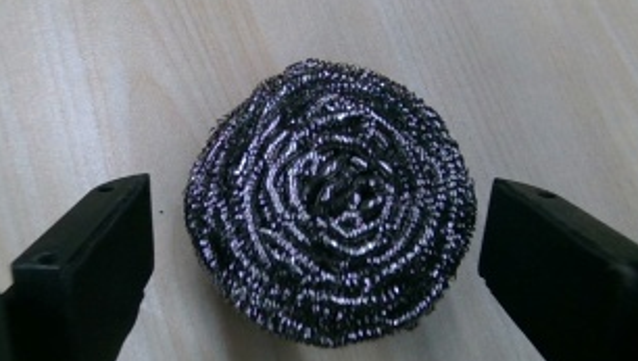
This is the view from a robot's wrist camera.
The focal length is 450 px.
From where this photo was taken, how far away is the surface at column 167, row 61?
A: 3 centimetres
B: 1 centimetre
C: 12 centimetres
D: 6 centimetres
C
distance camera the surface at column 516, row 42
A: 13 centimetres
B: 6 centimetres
A
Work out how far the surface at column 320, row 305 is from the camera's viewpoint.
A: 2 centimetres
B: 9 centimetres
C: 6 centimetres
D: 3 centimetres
B
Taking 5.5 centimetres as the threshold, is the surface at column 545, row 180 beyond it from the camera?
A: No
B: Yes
B
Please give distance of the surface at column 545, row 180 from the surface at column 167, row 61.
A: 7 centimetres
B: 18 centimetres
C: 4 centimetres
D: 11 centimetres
D
